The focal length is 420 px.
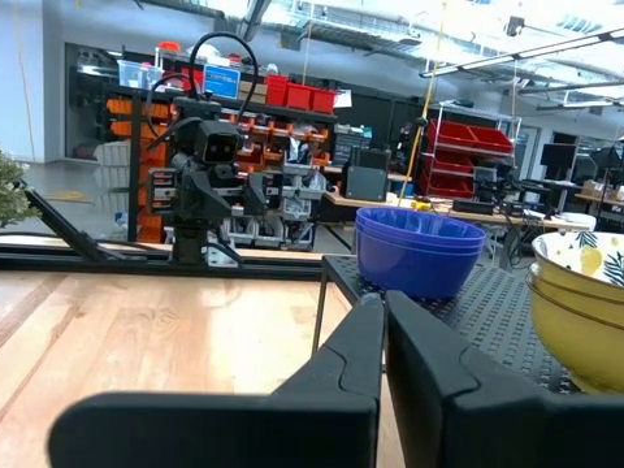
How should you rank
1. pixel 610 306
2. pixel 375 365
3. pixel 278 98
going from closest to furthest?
pixel 375 365 < pixel 610 306 < pixel 278 98

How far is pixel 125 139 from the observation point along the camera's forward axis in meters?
2.966

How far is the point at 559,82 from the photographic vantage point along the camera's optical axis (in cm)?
466.5

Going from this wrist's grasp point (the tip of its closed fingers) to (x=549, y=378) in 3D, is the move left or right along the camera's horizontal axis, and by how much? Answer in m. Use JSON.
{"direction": "right", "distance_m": 0.119}

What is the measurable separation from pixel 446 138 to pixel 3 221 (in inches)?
142.91

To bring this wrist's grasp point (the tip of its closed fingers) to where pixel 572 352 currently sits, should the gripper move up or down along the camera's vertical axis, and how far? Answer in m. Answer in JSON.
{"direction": "down", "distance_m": 0.045}

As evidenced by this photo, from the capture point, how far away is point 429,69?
4.914 metres

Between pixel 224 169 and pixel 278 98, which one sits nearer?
pixel 224 169

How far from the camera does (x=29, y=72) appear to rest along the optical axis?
179.84 inches

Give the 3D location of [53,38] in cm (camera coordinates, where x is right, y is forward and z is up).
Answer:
(-275.0, 464.6, 209.1)

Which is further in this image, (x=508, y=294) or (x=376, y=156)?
(x=376, y=156)

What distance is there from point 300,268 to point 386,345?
705 millimetres

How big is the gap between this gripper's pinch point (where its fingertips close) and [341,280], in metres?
0.264

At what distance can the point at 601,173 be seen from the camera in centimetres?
405.1

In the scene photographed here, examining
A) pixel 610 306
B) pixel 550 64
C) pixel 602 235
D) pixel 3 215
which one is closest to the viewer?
pixel 610 306

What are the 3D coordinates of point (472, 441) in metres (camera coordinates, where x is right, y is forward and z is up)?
(0.020, 0.050, -0.025)

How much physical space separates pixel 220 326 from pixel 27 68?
5.253 m

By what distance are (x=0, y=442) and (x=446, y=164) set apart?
12.412ft

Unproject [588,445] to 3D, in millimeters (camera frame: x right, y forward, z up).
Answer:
(23, 33, -17)

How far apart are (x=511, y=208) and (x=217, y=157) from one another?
2779 mm

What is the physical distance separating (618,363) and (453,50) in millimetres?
5258

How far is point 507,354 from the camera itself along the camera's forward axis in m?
0.257

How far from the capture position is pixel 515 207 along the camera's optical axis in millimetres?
2922

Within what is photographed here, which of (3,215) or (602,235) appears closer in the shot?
(602,235)

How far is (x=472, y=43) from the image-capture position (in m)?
4.680

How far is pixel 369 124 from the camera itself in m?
4.693

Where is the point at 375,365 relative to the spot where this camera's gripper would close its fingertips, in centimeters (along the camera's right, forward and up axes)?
(-0.7, -4.2, -0.2)
